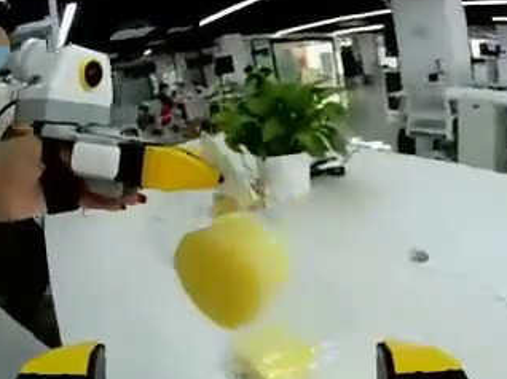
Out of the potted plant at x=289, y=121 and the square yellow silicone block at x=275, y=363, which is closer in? the square yellow silicone block
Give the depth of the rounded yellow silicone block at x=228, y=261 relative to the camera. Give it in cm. 21.0 cm
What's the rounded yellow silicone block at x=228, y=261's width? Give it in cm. 6.7 cm
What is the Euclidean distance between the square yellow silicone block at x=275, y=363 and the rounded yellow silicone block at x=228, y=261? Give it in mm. 216 mm
